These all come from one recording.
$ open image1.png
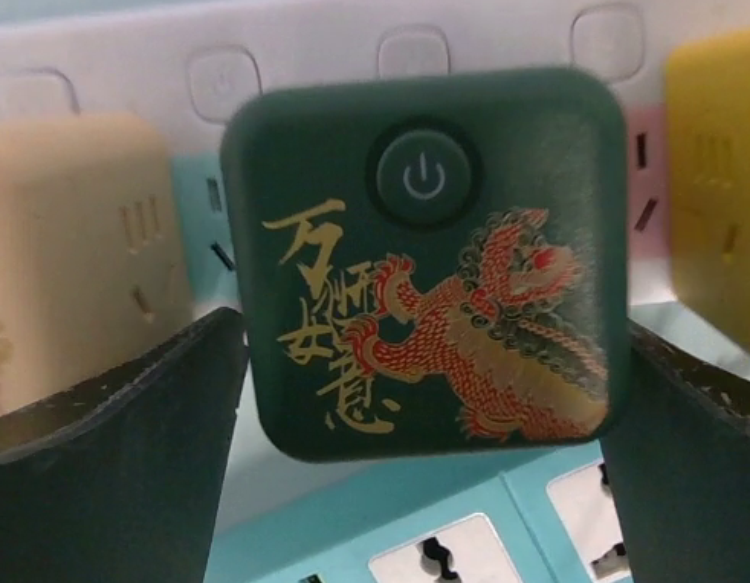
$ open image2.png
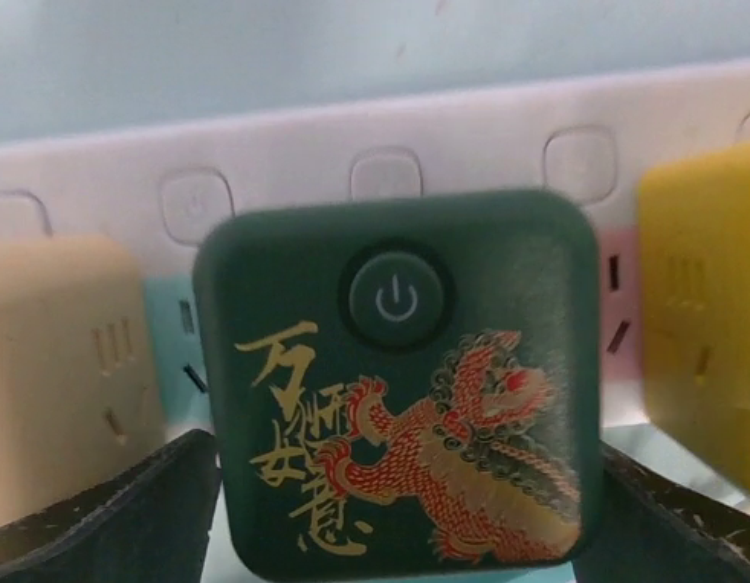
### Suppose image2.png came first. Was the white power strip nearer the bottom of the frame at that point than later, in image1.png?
Yes

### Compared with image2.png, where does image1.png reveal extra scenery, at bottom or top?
Bottom

